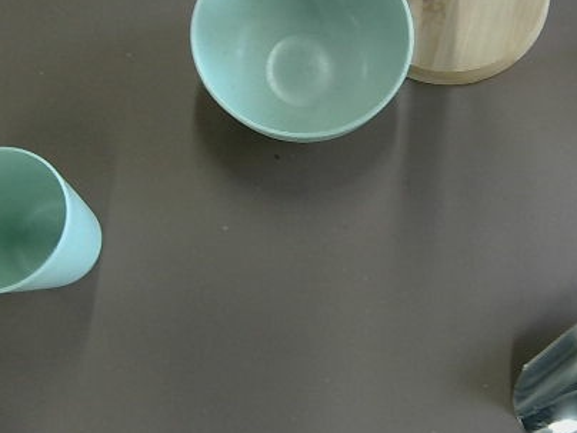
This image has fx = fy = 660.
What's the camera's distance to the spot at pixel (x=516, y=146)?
about 434 millimeters
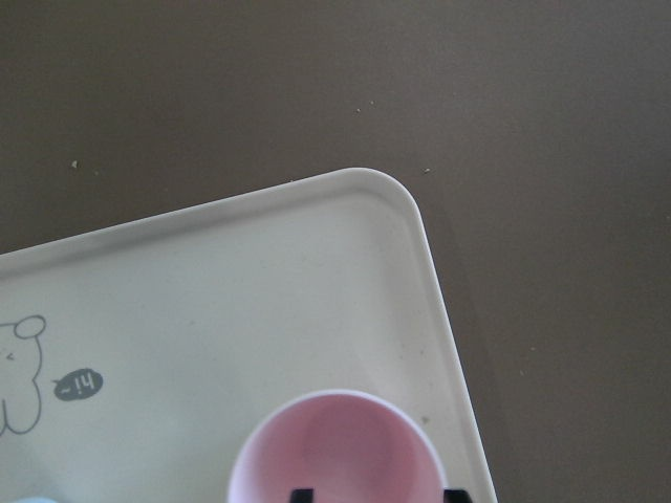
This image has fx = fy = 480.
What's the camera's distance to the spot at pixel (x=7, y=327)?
about 276 millimeters
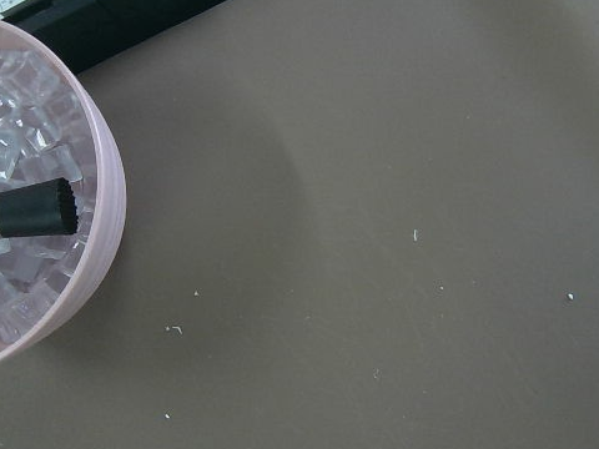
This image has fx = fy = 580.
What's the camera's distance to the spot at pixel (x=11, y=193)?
about 319 millimeters
